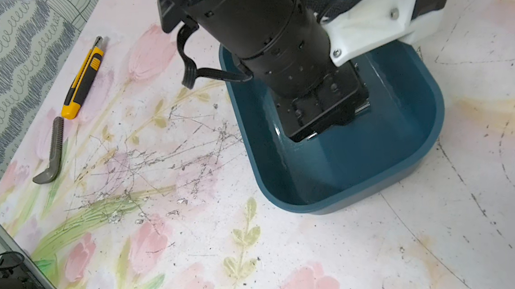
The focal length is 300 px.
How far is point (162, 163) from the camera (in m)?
0.426
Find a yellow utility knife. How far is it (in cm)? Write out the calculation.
Position in the image: (78, 92)
Edges: (65, 118), (100, 47)
Apparent size = √((100 − 65)² + (118 − 47)²) = 79 px
Physical size ≈ 13.8 cm
Depth = focal length × physical size / apparent size = 300 × 13.8 / 79 = 52.4 cm
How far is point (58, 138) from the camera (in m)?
0.541
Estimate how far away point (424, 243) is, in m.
0.265
